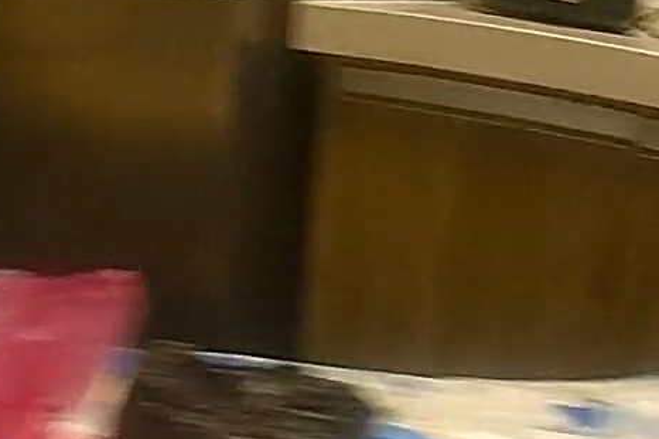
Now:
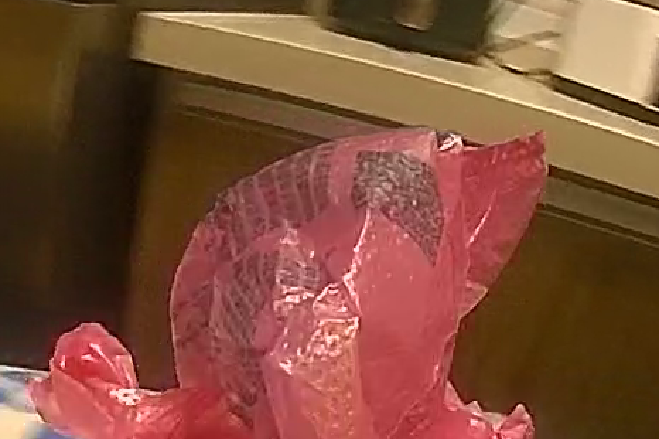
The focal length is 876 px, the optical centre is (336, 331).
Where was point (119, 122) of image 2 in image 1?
[285, 113]
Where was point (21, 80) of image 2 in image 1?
[181, 77]
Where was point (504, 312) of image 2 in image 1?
out of view
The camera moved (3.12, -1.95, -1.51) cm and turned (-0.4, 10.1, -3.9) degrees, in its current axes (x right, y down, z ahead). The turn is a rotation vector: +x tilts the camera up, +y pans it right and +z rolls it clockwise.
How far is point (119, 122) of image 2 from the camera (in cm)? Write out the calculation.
Same point in image 1: (285, 113)
Lens distortion: too large to triangulate
Depth ~ 84.4 cm
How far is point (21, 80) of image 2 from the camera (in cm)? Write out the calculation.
Same point in image 1: (181, 77)
Lens distortion: too large to triangulate
Depth ~ 74.6 cm
